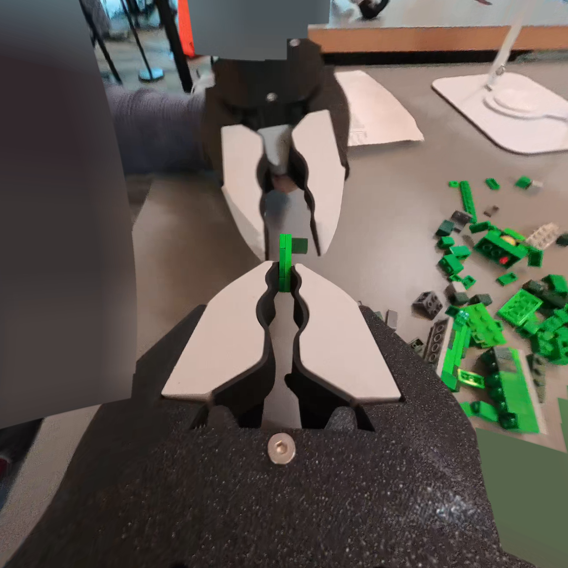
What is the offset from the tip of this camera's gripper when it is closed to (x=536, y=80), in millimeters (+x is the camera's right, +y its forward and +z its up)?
(434, 266, 339)

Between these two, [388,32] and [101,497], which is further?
[388,32]

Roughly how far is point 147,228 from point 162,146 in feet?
0.332

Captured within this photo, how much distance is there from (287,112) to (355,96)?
10.02 inches

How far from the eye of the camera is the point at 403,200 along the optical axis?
26.0cm

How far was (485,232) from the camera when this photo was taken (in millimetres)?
235

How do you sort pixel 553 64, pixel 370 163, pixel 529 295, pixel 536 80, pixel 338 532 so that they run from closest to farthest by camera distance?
pixel 338 532 → pixel 529 295 → pixel 370 163 → pixel 536 80 → pixel 553 64

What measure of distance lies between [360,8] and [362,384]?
673 millimetres

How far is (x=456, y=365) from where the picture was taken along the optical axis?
0.505 feet

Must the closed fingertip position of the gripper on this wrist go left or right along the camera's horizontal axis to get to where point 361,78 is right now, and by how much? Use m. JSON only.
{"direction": "right", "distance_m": 0.122}

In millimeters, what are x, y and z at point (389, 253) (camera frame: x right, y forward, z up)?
(98, 222, 28)

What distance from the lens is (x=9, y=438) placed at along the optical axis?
0.210 m

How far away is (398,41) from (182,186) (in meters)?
0.488

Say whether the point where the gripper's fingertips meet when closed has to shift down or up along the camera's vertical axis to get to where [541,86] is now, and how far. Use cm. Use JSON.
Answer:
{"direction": "up", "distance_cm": 31.2}

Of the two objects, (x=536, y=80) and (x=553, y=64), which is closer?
(x=536, y=80)

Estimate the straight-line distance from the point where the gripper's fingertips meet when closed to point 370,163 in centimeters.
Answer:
23.2

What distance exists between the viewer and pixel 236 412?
0.072 m

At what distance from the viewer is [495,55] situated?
0.467m

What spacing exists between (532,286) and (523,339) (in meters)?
0.047

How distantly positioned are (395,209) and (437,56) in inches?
18.01

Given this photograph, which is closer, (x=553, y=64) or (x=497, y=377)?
(x=497, y=377)

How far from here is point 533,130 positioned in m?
0.322

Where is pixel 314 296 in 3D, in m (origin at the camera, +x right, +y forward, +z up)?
(0.013, 0.099, -0.005)

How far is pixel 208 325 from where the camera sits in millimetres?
85

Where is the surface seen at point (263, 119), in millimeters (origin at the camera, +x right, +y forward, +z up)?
(-14, 165, 114)

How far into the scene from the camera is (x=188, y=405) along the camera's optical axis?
0.201ft

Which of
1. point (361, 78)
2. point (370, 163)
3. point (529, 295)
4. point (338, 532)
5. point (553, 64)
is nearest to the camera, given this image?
point (338, 532)
